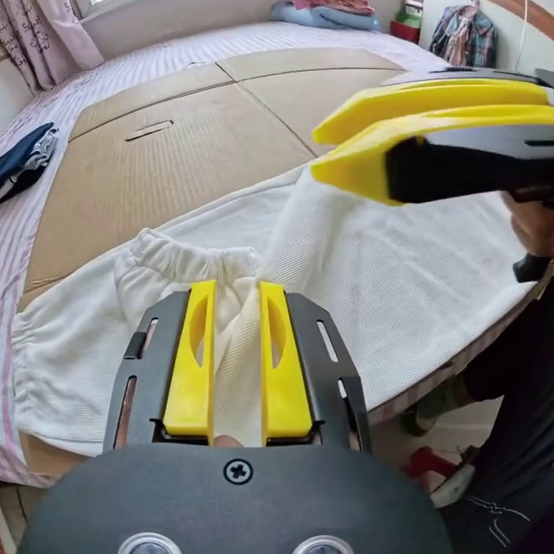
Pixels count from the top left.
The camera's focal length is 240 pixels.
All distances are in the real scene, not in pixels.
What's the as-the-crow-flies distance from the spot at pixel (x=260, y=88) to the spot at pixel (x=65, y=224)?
0.738 m
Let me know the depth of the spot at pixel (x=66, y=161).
0.550 m
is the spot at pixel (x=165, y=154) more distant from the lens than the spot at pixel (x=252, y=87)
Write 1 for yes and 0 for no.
0
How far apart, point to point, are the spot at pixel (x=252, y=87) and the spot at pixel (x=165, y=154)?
0.444 m
